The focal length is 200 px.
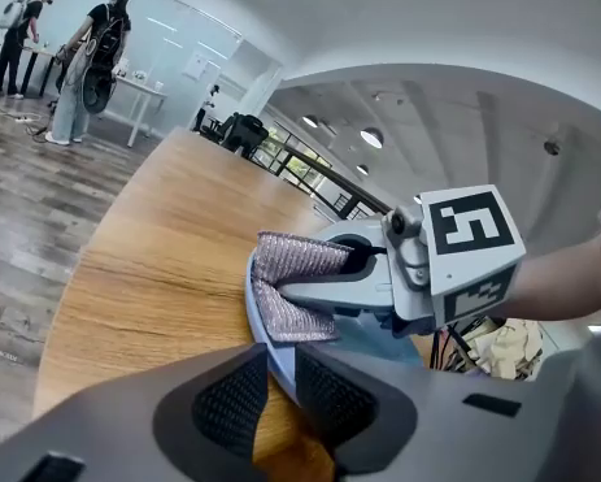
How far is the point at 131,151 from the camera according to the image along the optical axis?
5.835ft

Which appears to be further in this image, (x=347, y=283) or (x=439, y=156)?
(x=439, y=156)

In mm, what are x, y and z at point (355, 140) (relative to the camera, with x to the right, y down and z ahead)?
(1659, -3000, 5469)

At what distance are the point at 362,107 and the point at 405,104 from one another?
1204 mm

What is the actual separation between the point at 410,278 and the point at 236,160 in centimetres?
74.0

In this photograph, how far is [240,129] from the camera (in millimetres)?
2271

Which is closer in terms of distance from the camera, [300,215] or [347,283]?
[347,283]

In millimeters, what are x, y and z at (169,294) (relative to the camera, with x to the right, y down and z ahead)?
(-97, 40, 125)

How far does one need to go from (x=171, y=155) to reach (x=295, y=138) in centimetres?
574.4

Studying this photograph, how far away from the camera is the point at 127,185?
0.19 metres

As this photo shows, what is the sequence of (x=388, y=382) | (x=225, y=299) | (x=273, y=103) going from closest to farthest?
(x=388, y=382) → (x=225, y=299) → (x=273, y=103)

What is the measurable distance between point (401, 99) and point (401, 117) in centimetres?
54.0

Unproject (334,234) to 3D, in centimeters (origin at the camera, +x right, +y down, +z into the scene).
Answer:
(3.5, -0.7, 20.0)

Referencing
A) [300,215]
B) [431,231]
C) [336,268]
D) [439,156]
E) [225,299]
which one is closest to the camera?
[431,231]

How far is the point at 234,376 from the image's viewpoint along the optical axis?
2.81 inches

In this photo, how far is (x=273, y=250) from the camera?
160mm

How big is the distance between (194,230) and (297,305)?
14.4cm

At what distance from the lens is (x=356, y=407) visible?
5.8 cm

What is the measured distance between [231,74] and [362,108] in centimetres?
307.0

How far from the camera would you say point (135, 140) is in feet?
6.81

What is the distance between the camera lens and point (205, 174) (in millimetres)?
374

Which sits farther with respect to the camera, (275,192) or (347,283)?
(275,192)

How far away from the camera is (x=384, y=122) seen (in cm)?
419.9
